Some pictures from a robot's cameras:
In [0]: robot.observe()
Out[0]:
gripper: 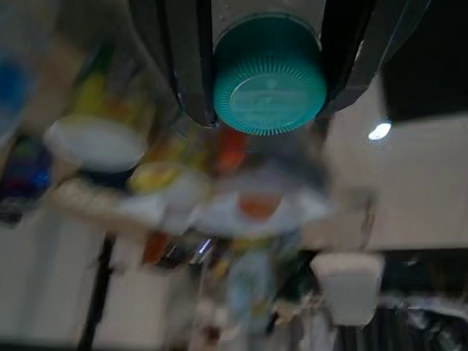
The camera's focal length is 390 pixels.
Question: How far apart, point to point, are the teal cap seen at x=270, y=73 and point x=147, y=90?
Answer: 30.8 cm.

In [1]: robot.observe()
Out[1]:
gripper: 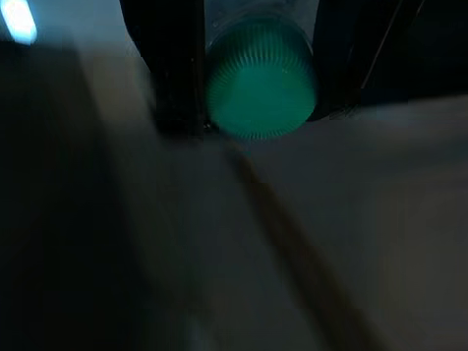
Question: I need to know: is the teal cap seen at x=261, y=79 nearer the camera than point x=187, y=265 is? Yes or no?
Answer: Yes.

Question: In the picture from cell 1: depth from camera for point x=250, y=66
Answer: 8.2 cm.

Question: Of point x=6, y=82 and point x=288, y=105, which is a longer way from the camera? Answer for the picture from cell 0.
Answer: Point x=6, y=82.

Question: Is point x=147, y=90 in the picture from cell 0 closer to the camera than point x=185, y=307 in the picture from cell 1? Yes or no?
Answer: Yes.

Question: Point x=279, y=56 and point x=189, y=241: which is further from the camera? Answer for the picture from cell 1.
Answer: Point x=189, y=241.

